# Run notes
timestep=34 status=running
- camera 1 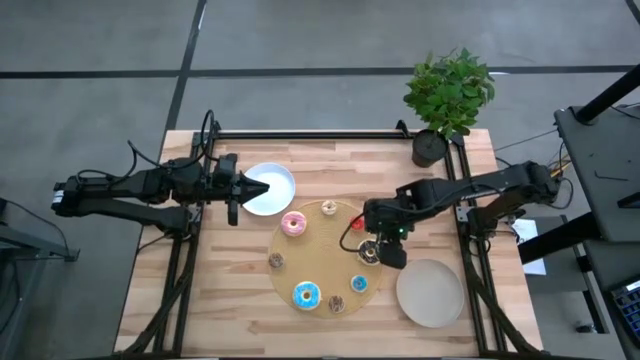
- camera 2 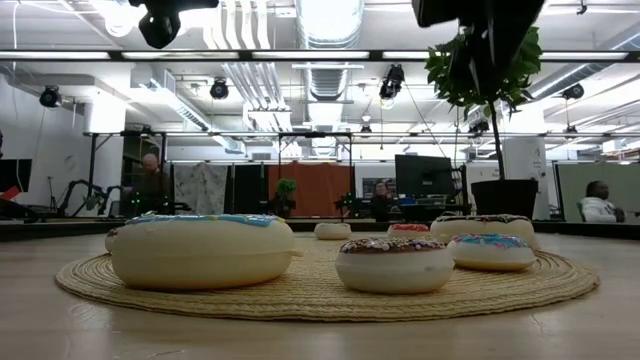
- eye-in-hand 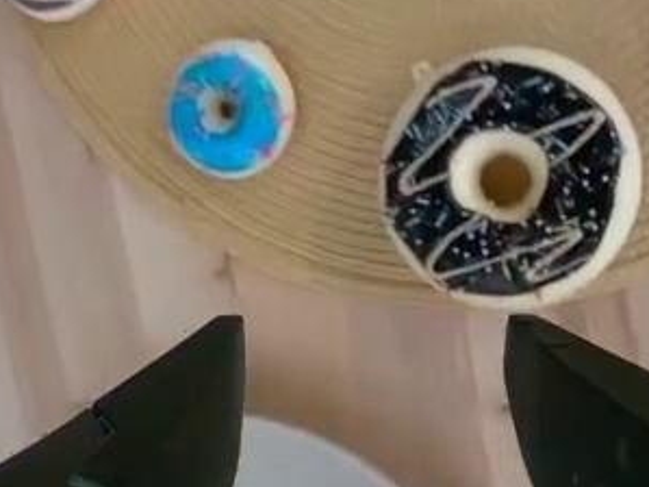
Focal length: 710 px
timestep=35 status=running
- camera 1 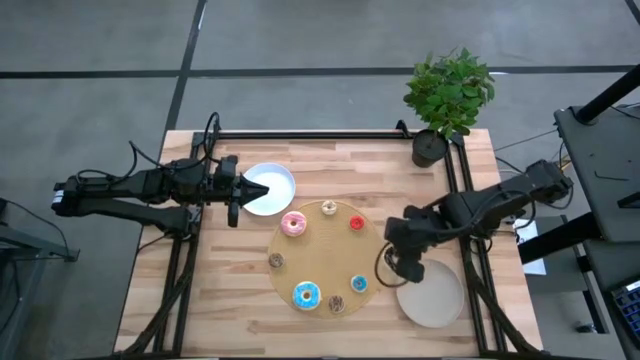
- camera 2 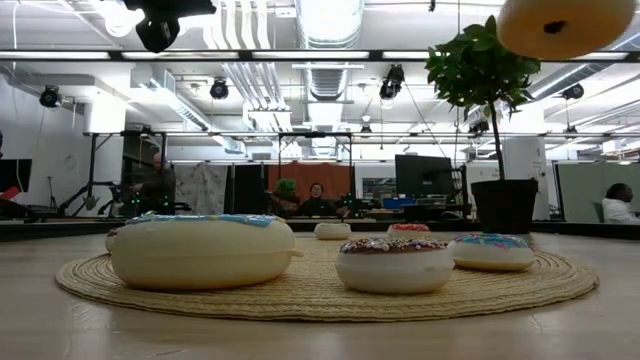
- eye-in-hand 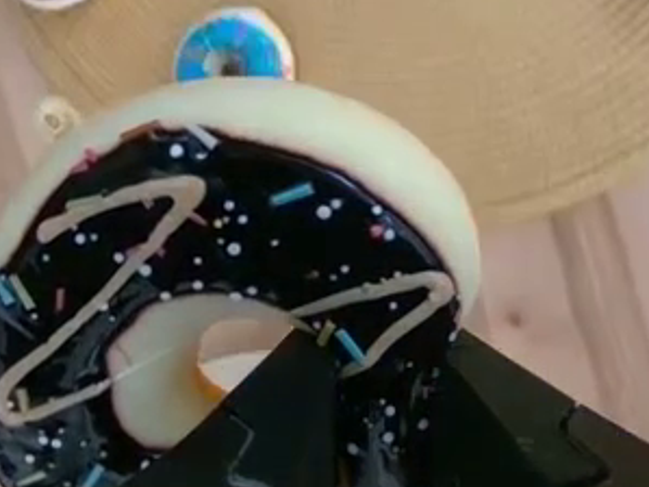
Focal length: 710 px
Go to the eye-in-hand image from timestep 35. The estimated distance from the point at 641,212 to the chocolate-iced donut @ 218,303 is 0.225 metres.
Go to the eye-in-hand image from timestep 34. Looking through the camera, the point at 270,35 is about 0.257 metres away.
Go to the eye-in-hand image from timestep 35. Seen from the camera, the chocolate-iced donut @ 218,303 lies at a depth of 0.092 metres.
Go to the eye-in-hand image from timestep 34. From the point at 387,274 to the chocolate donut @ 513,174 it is 0.061 metres.
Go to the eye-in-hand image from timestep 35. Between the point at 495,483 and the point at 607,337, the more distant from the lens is the point at 607,337.
